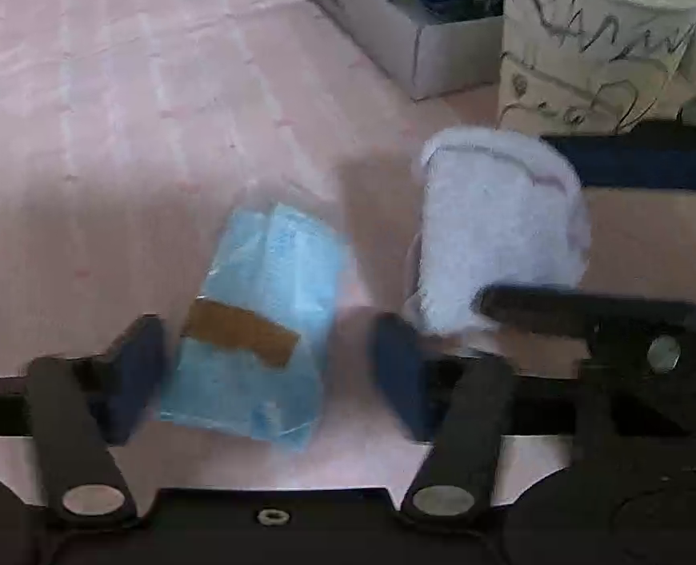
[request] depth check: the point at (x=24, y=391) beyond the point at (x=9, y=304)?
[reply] nope
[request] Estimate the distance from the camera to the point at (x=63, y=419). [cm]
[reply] Depth: 7.8 centimeters.
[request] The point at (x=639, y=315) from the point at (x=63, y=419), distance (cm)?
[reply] About 11.1 centimeters apart.
